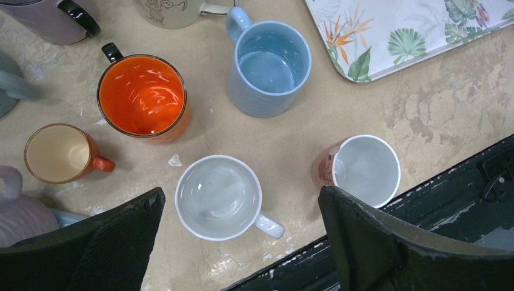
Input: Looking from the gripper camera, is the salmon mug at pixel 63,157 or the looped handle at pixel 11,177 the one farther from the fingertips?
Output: The looped handle.
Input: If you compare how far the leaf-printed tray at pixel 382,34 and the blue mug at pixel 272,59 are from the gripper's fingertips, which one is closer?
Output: The blue mug.
